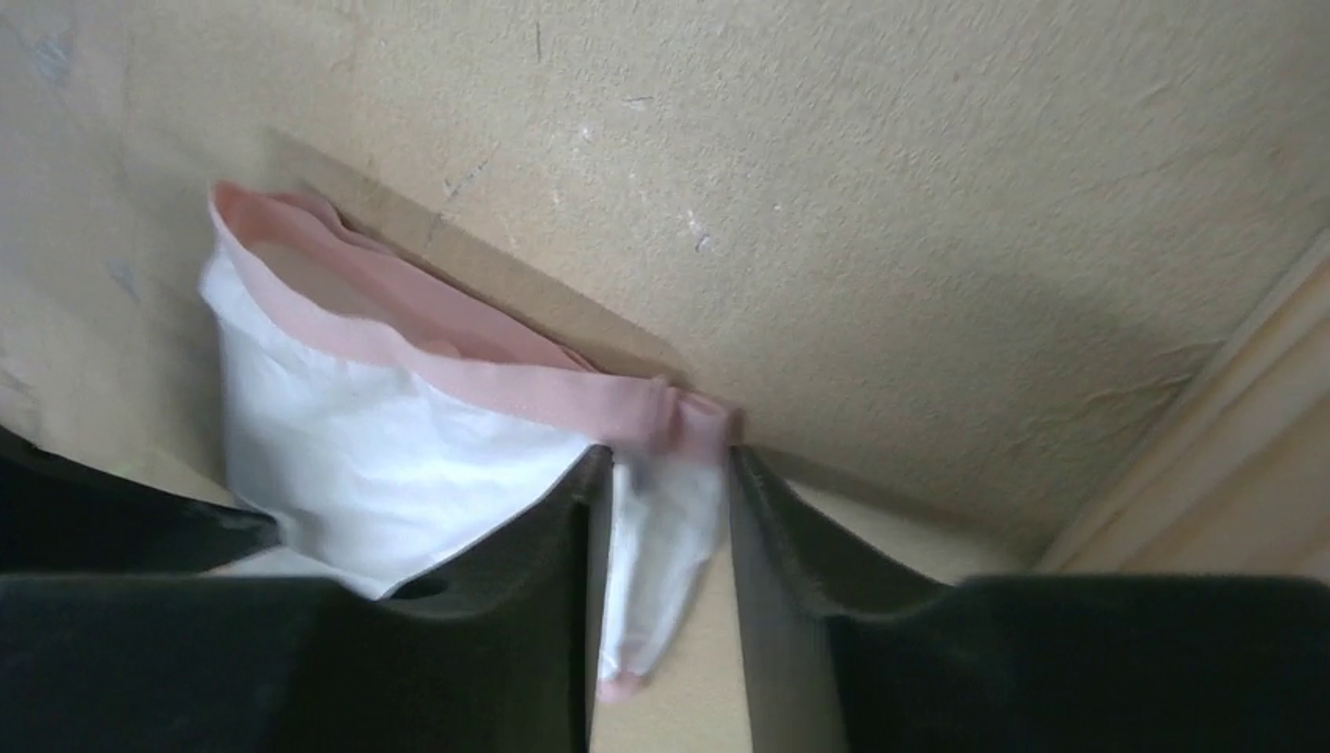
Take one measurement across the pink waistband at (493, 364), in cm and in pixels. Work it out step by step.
Actual size ≈ 12.4 cm
Edges: (214, 220), (661, 451)
Apparent size = sqrt((661 - 214)^2 + (451 - 220)^2) = 503 px
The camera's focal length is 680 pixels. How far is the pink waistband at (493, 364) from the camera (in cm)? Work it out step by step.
Depth = focal length * actual size / apparent size = 680 * 12.4 / 503 = 16.8 cm
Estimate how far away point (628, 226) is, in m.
0.140
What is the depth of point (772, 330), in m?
0.136
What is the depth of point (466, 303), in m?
0.166
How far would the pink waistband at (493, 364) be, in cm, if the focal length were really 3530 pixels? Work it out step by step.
Depth = focal length * actual size / apparent size = 3530 * 12.4 / 503 = 87.0 cm
